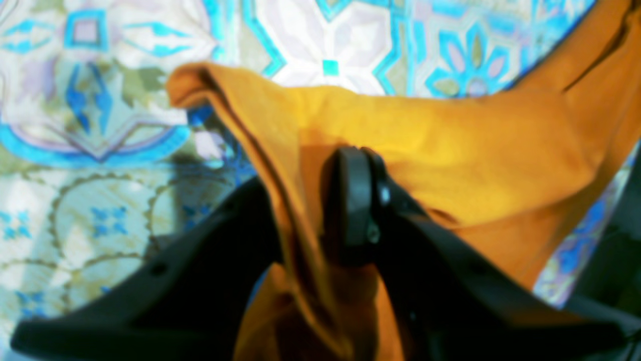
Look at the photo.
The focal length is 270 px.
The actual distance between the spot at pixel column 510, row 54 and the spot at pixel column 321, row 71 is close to 4 inches.
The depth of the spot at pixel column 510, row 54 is 6 inches.
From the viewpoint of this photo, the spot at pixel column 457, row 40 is 5 inches away.
